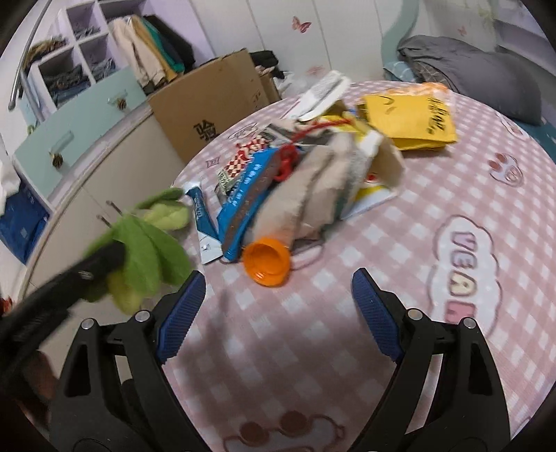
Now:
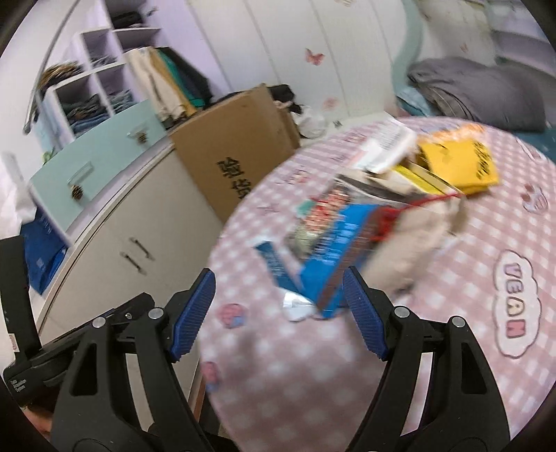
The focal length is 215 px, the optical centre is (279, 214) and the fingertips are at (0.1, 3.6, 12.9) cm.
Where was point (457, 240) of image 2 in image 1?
[393, 195]
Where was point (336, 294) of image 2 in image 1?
[236, 235]
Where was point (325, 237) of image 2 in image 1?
[238, 180]
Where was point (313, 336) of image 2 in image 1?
[219, 281]
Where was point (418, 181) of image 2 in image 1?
[343, 127]
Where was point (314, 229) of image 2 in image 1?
[234, 173]
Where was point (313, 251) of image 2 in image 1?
[229, 194]
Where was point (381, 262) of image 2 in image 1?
[273, 202]
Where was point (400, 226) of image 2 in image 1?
[299, 165]
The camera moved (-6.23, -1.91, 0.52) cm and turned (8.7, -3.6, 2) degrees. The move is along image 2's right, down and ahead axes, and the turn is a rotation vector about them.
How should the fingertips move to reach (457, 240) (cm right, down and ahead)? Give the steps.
Same point in image 1: (393, 195)
Lens distortion: too large to triangulate
Depth by eye ≈ 14.5 cm
Right of the camera ≈ 16.3 cm
Down from the camera ≈ 2.4 cm
Offset = (right, down, depth) - fingertips = (16.3, 2.4, 14.5) - (0.1, 3.6, 12.9) = (16.2, -1.2, 1.6) cm
Would the fingertips close on that exact spot? no
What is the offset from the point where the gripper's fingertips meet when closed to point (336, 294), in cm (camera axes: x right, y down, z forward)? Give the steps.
Same point in image 1: (236, 235)
Lens distortion: small
Without the rotation = (236, 235) rotated by (-8.7, 3.6, -2) degrees = (250, 270)
Disparity in x = 250 - 336 = -86 px
Pixels from centre = 250 - 279 = -29 px
Depth = (focal length * move right - pixels from centre * move ahead) / disparity = (215 * (-6.23) - (-29) * 0.52) / (-86) = (-1339.45 - (-15.08)) / (-86) = -1324.37 / (-86) = 15.4 cm
Right of the camera ≈ 4.4 cm
Down from the camera ≈ 6.2 cm
Offset = (right, down, depth) - fingertips = (4.4, 6.2, 15.4) - (0.1, 3.6, 12.9) = (4.3, 2.6, 2.5) cm
Would the fingertips close on that exact spot? no
